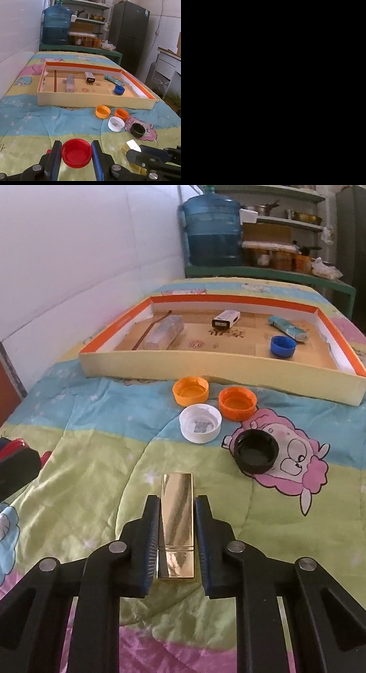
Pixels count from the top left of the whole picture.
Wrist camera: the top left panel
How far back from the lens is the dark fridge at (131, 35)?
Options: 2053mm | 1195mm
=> 2053mm
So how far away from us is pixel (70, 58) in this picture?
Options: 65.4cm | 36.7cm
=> 65.4cm
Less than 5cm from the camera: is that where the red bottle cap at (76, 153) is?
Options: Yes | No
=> No
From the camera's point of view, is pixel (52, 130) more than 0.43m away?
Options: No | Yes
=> No
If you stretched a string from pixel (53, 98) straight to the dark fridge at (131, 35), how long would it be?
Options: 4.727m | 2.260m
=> 2.260m
